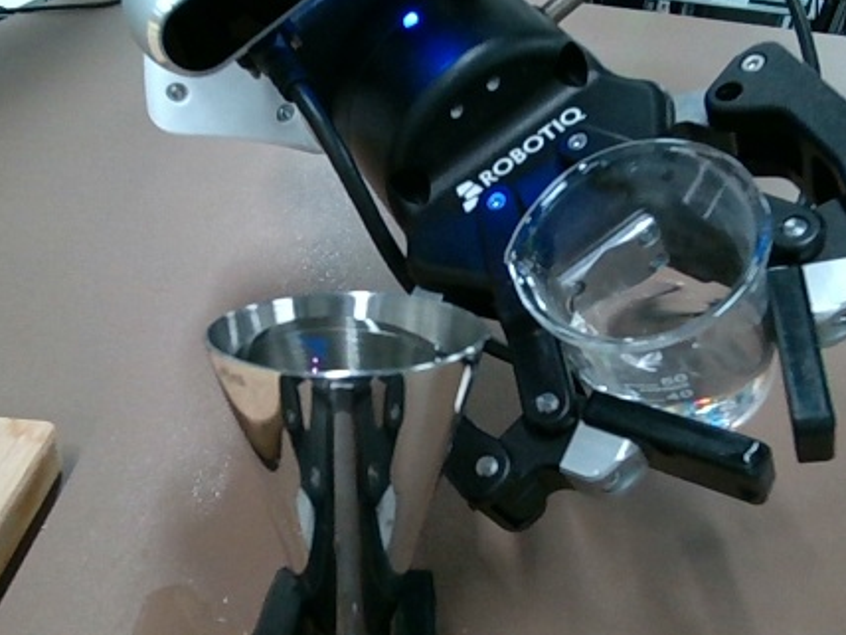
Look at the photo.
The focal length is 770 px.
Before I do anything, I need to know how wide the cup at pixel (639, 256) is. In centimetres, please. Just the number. 5.4
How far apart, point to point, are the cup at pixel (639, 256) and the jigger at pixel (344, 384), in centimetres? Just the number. 11.2
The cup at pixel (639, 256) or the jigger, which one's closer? jigger
